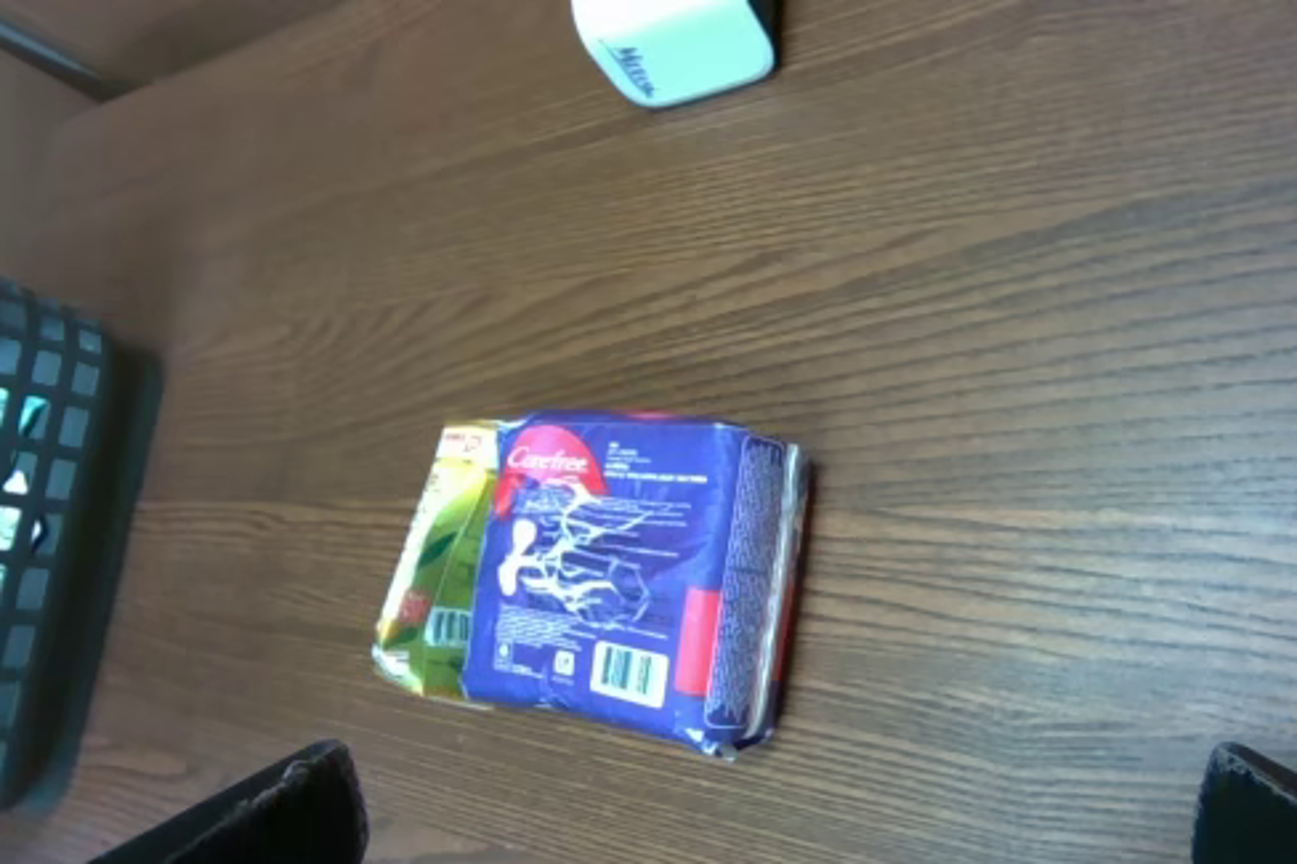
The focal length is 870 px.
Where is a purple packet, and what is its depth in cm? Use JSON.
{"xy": [649, 503], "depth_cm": 33.0}
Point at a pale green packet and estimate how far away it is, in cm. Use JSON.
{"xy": [423, 626], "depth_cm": 37.7}
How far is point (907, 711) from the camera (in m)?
0.33
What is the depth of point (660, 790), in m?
0.37
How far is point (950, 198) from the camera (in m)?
0.36
